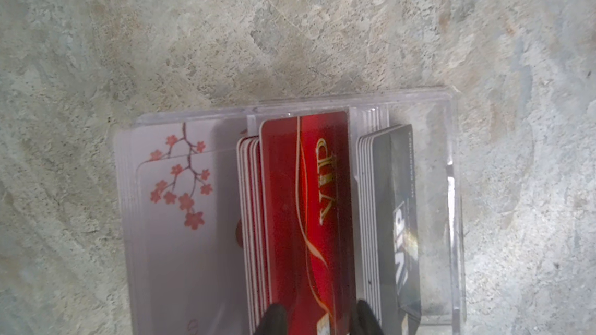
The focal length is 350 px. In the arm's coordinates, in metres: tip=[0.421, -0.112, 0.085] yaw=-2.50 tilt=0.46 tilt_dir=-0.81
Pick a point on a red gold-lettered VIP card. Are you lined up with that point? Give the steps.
Red gold-lettered VIP card: pixel (305, 199)
Going straight down, the gripper lands at: (317, 273)
Offset right in the image ≈ -0.004 m
Offset up in the image ≈ 0.024 m
Image right, in the arm's axes = (cos(yaw), sin(yaw)) = (cos(-2.50), sin(-2.50)) = (-0.801, -0.598)
Image up, in the arm's axes = (-sin(yaw), cos(yaw)) = (0.598, -0.801)
Move = offset right * image right + offset up * image up = -0.004 * (-0.801, -0.598) + 0.024 * (0.598, -0.801) = (0.018, -0.017) m
New position = tip + move = (0.421, -0.112) + (0.018, -0.017) = (0.439, -0.129) m
Distance to move = sqrt(0.018^2 + (-0.017)^2) = 0.025 m
Lined up (within 0.02 m)? 0.025 >= 0.02, so no
